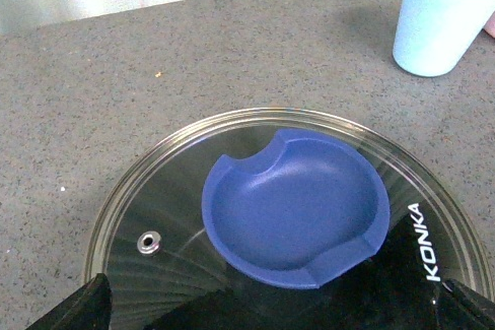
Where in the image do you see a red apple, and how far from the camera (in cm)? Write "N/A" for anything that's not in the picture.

N/A

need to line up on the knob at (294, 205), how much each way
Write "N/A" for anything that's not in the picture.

The offset is 1.2 centimeters right and 0.1 centimeters up.

